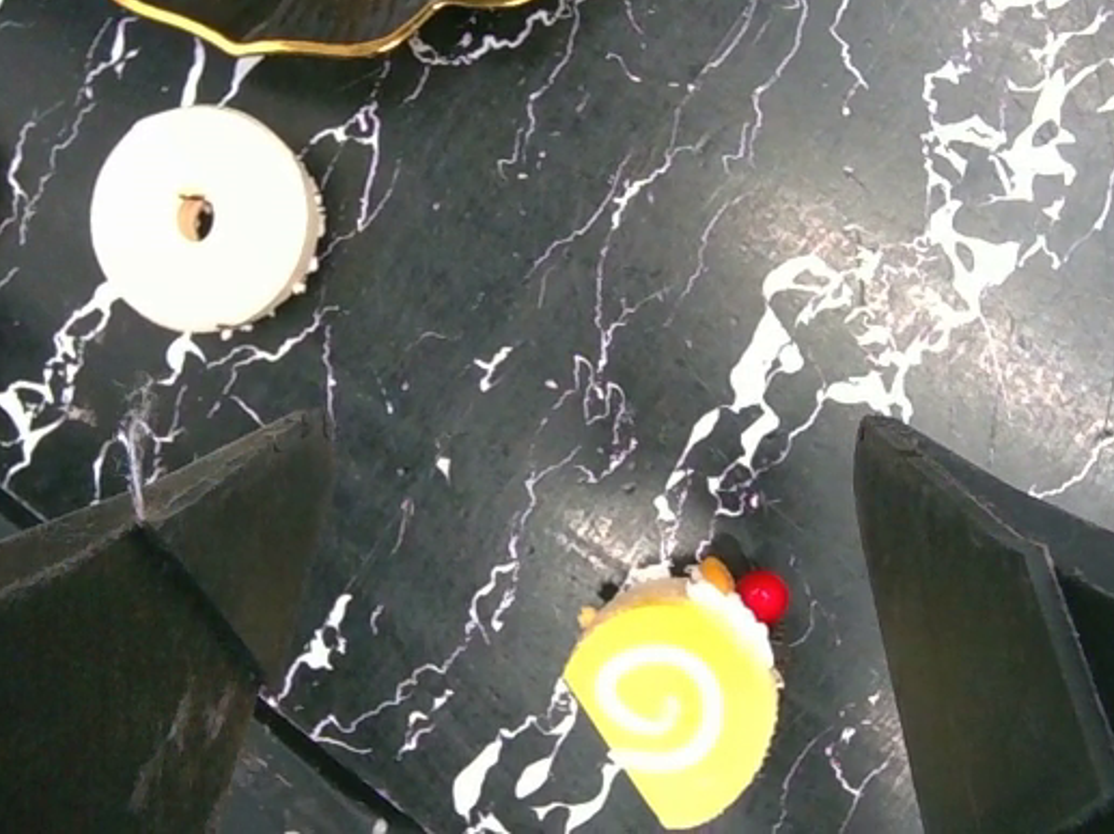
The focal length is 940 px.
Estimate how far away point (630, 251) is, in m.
0.290
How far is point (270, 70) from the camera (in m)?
0.310
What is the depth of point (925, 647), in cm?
11.3
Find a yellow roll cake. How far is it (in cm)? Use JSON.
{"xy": [673, 703], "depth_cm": 24.7}
